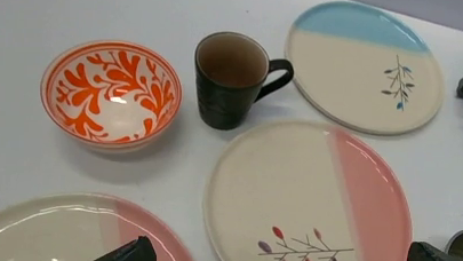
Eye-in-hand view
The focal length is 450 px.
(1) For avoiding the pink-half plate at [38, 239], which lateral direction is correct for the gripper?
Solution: right
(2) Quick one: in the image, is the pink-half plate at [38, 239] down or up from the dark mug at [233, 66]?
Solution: down
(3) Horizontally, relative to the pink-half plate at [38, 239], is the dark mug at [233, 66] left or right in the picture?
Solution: right
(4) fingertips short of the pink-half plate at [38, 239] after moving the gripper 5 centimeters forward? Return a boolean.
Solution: true
